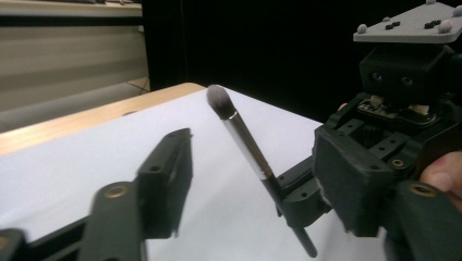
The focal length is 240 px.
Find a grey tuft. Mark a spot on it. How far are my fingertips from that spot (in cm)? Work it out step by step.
Where the fingertips would meet: pixel (251, 146), depth ≈ 11.4 cm
Grey tuft: pixel (218, 99), depth ≈ 8.8 cm
Forward = object depth - fingertip depth = 8.8 - 11.4 = -2.6 cm
Right of the fingertips ≈ -1.4 cm
Down from the fingertips ≈ -1.9 cm
Straight-line distance = √(forward² + right² + down²) = √((-2.6)² + (-1.4)² + (-1.9)²) = 3.5 cm
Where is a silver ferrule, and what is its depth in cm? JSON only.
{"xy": [234, 124], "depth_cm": 9.3}
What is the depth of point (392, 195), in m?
0.066
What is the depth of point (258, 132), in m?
0.458
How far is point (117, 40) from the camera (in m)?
1.549
